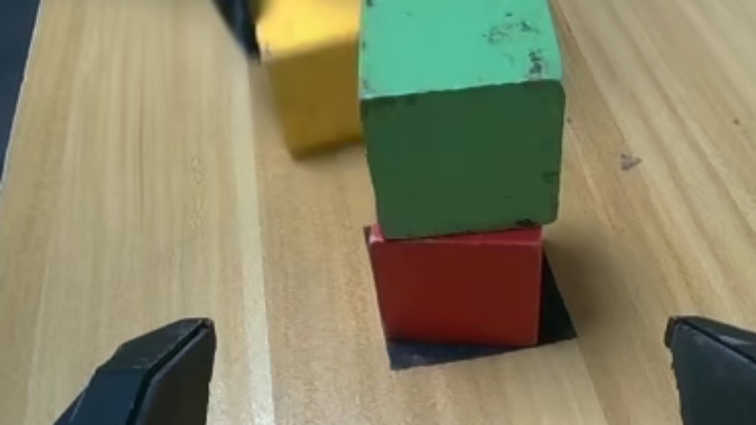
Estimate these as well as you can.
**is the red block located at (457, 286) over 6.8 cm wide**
no

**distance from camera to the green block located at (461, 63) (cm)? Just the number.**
15.7

